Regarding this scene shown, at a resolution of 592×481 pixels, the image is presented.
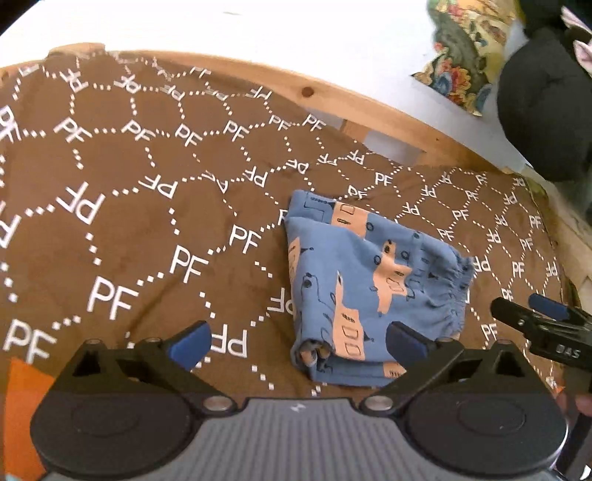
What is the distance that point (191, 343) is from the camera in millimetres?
109

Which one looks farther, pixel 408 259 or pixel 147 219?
pixel 408 259

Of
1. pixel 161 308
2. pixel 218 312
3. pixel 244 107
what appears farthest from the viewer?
pixel 244 107

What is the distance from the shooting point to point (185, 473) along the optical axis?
3.5cm

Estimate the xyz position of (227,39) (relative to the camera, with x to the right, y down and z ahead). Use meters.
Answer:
(-0.126, -0.383, 0.361)

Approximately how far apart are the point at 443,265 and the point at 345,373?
0.164m

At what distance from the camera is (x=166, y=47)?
0.341 meters

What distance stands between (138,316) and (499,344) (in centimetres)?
20.5

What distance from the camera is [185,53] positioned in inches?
12.57

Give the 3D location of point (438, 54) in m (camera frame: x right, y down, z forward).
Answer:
(0.304, -0.438, 0.415)

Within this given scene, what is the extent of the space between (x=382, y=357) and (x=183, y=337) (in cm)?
17.2

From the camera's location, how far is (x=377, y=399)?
60 mm

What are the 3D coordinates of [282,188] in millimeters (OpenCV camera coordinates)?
(-21, -86, 342)

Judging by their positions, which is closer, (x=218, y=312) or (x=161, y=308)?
(x=161, y=308)

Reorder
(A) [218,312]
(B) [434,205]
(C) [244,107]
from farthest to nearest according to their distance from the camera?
(B) [434,205] → (C) [244,107] → (A) [218,312]

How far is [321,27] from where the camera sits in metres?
0.371

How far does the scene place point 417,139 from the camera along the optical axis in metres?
0.477

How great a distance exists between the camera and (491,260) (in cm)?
35.2

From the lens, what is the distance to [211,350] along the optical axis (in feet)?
0.610

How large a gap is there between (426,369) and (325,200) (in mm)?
253

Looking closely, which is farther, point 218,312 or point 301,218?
point 301,218

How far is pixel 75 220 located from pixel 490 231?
54.1 cm

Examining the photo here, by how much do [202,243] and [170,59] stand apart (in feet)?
1.089
